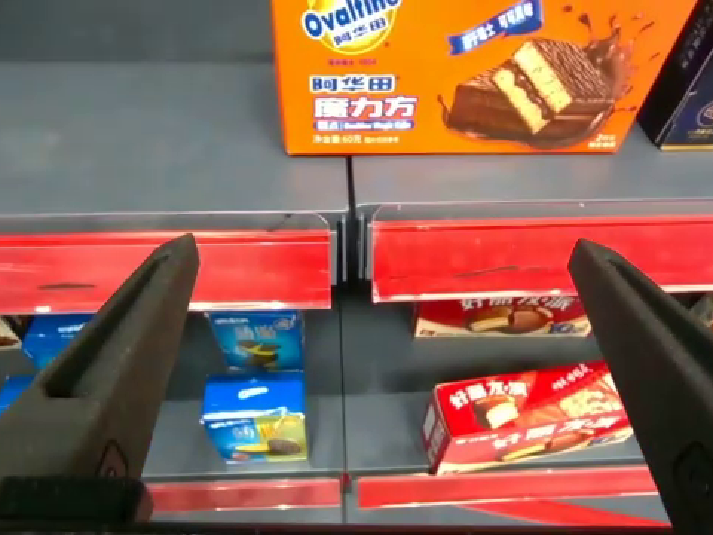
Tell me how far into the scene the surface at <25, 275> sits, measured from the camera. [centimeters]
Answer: 23 cm
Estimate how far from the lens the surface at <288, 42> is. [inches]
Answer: 8 in
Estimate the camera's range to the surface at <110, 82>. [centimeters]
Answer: 30 cm
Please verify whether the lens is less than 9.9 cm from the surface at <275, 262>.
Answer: no
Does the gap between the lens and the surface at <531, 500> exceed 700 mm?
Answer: no
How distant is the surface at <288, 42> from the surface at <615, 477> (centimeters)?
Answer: 57 cm
